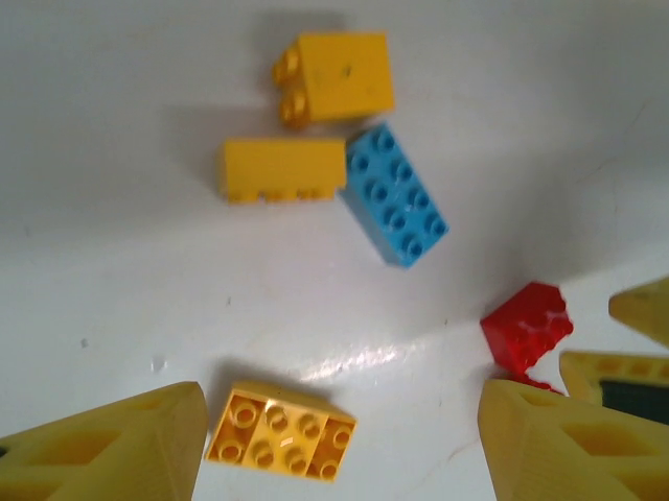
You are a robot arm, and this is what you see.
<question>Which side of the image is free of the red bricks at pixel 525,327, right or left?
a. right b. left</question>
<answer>b</answer>
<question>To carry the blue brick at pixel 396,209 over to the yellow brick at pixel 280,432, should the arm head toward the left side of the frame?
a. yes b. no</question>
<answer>a</answer>
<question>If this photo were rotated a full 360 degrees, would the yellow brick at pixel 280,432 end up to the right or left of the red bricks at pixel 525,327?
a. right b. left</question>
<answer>b</answer>
